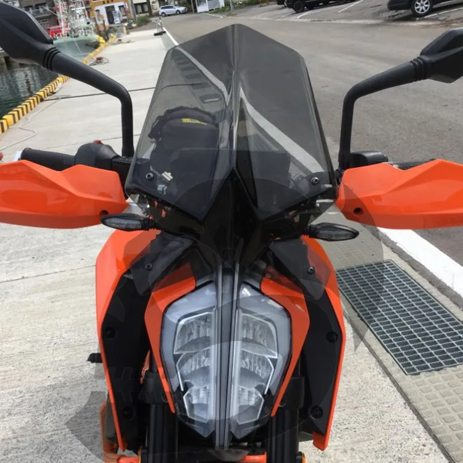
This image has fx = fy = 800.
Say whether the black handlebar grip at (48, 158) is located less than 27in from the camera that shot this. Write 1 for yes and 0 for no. 0
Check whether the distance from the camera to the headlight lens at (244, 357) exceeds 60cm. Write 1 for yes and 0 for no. 1
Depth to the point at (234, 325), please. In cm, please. Depth: 114.9cm.
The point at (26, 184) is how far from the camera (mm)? Somewhere near 1310mm.
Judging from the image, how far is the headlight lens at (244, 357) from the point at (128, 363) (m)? It comes to 0.287m.
